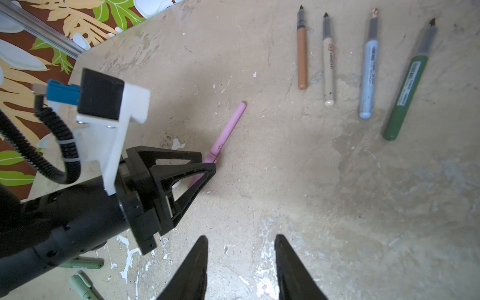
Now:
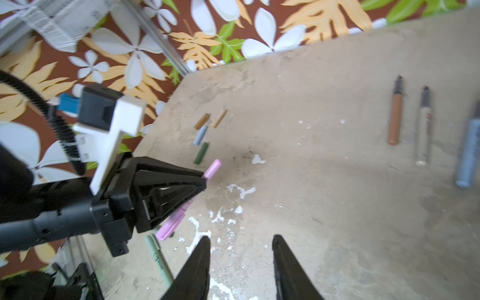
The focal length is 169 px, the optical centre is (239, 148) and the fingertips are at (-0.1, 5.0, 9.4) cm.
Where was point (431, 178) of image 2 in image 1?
[339, 117]
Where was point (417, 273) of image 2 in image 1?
[337, 220]
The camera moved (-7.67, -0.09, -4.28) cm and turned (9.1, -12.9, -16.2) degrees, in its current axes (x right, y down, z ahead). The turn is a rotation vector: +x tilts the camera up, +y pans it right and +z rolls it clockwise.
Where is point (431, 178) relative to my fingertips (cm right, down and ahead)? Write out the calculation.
In image 1: (339, 117)
Lens distortion: small
Without the rotation = (339, 117) rotated by (-9.1, 12.9, 16.2) degrees = (400, 181)
Shift in x = 400 - 431 = -31 px
Pixels from centre = 400 - 239 = 161 px
Depth = (focal length * move right - pixels from centre * move ahead) / shift = (169 * (-7.67) - 161 * (-4.28)) / (-31) = (-1296.23 - (-689.08)) / (-31) = -607.15 / (-31) = 19.6 cm
Right of the camera ≈ 22.3 cm
Down from the camera ≈ 3.3 cm
From the fingertips = (right, down, depth) - fingertips = (22.3, 3.3, 19.6) - (-0.1, 5.0, 9.4) = (22.4, -1.7, 10.2) cm
Between the fingers? no
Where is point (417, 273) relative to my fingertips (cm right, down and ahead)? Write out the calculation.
In image 1: (337, 220)
Lens distortion: small
Without the rotation = (337, 220) rotated by (-9.1, 12.9, 16.2) degrees = (374, 310)
Shift in x = 374 - 417 = -43 px
Pixels from centre = 374 - 239 = 135 px
Depth = (focal length * move right - pixels from centre * move ahead) / shift = (169 * (-7.67) - 135 * (-4.28)) / (-43) = (-1296.23 - (-577.8)) / (-43) = -718.43 / (-43) = 16.7 cm
Right of the camera ≈ 17.6 cm
Down from the camera ≈ 11.6 cm
From the fingertips = (right, down, depth) - fingertips = (17.6, 11.6, 16.7) - (-0.1, 5.0, 9.4) = (17.7, 6.6, 7.3) cm
Between the fingers? no
